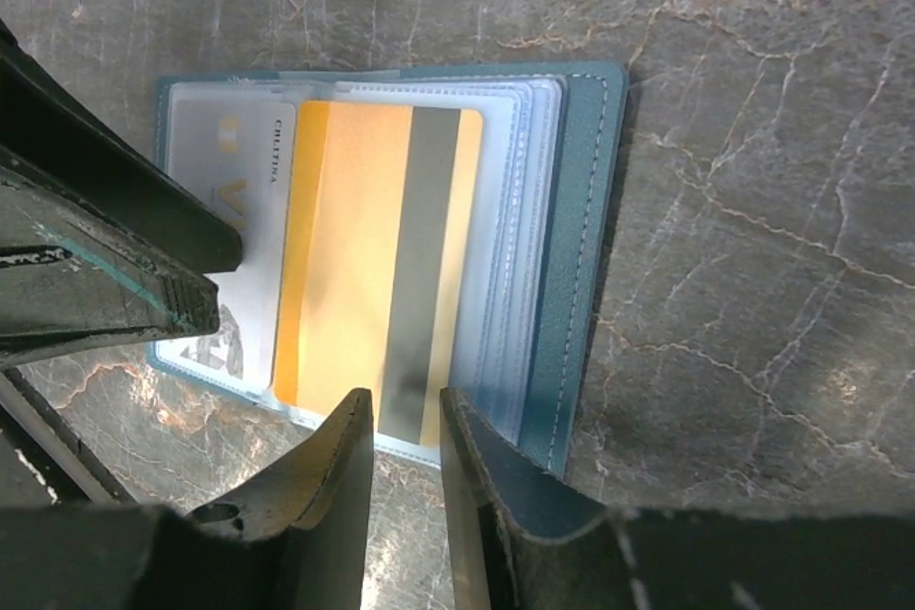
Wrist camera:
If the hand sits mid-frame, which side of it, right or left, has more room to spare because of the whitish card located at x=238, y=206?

Right.

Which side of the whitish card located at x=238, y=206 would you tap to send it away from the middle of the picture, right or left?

Right.

